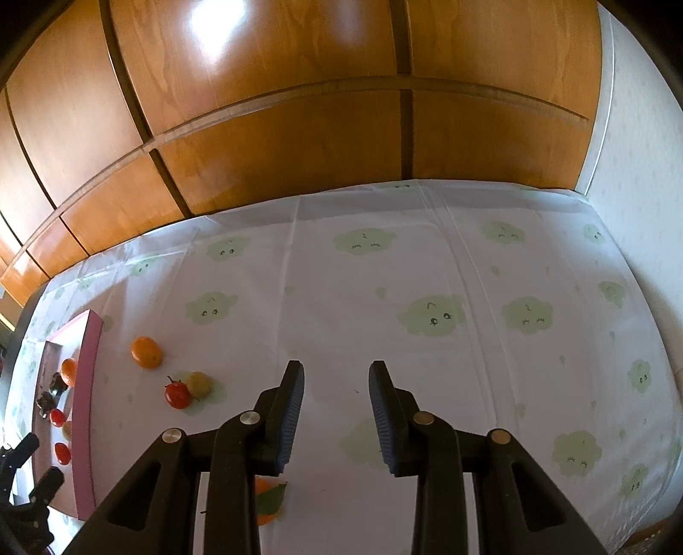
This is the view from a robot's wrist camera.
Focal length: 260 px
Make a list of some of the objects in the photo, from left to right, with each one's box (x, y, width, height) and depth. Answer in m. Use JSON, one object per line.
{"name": "orange fruit", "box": [131, 336, 32, 33], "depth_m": 0.214}
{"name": "red tomato", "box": [165, 377, 27, 32], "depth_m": 0.191}
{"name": "green round fruit", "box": [186, 371, 26, 28], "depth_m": 0.199}
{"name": "orange fruit with leaf", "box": [255, 476, 31, 50], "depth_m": 0.134}
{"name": "orange fruit", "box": [255, 476, 22, 20], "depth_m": 0.139}

